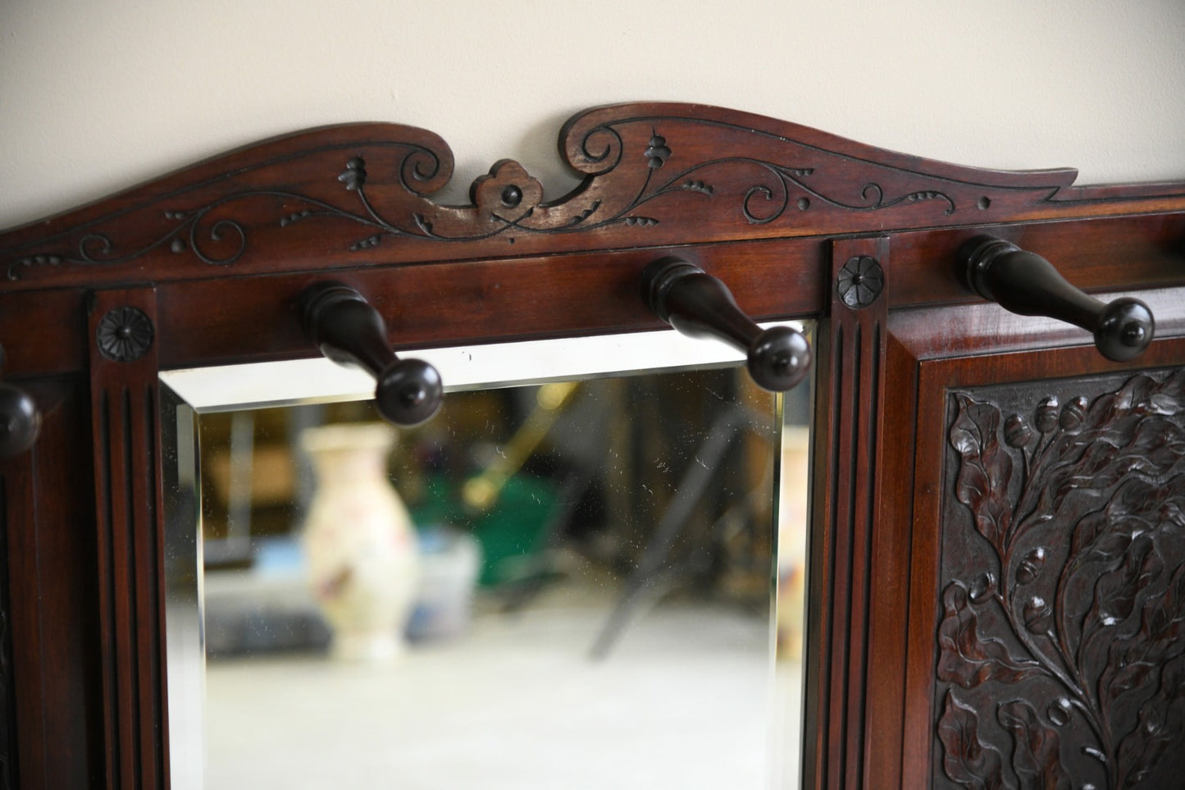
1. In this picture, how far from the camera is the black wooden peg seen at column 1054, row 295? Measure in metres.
approx. 0.83 meters
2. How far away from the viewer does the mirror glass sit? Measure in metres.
approx. 0.86 meters
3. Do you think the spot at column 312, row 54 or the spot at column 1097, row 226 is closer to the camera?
the spot at column 312, row 54
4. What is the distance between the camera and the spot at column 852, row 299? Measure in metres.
approx. 0.87 meters
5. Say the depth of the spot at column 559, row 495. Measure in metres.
approx. 0.87 meters
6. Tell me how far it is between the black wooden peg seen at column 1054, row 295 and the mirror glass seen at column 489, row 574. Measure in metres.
approx. 0.27 meters
